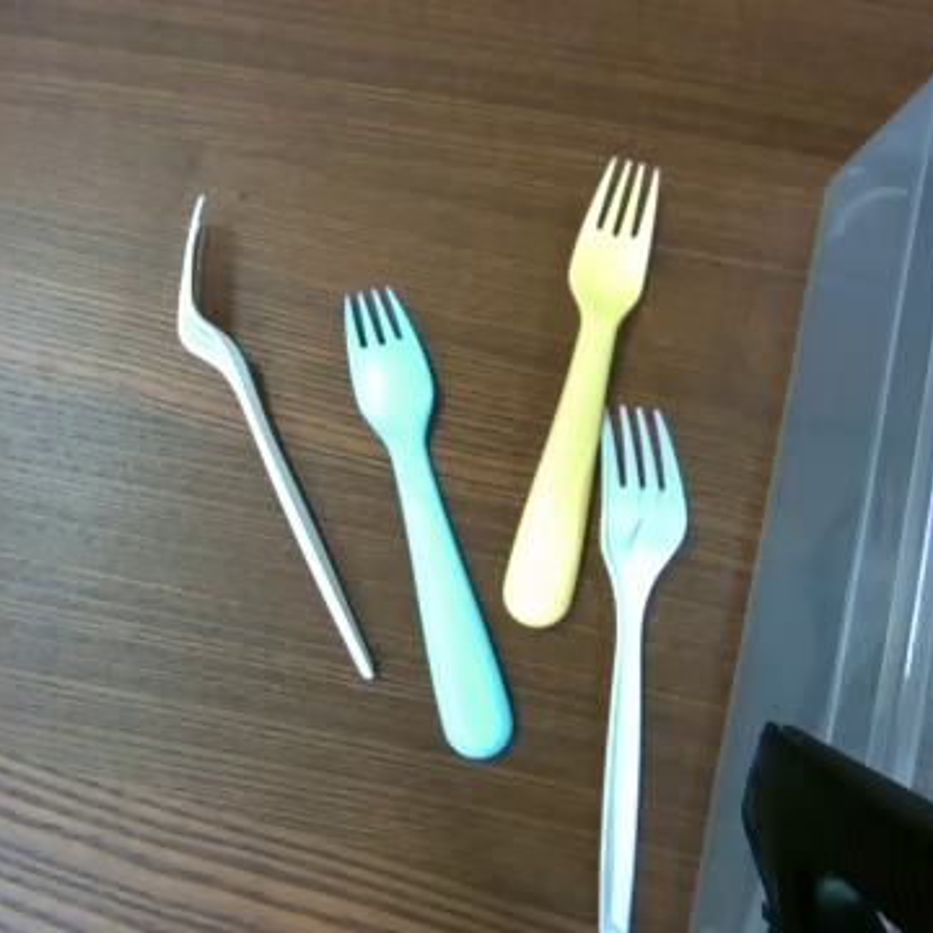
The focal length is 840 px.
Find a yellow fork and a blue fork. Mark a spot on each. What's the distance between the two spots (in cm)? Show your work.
Yellow fork: at (615, 242), depth ≈ 28.7 cm
Blue fork: at (384, 348), depth ≈ 27.6 cm
Difference in the image plane ≈ 8.8 cm
Depth difference = 28.7 - 27.6 = 1.1 cm
Straight-line distance = sqrt(difference in the image plane^2 + depth difference^2) = sqrt(8.8^2 + 1.1^2) = 8.9 cm
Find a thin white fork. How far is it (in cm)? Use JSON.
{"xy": [644, 501], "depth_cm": 26.5}
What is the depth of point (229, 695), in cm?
26.9
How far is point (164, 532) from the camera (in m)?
0.28
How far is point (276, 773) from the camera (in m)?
0.27
